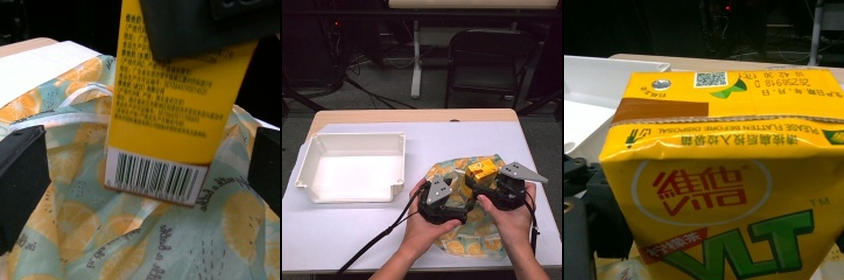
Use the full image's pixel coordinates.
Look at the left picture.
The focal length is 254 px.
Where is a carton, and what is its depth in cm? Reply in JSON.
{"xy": [174, 110], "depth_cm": 8.4}
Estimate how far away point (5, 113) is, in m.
0.164
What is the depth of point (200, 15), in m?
0.066
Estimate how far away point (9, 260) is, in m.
0.109
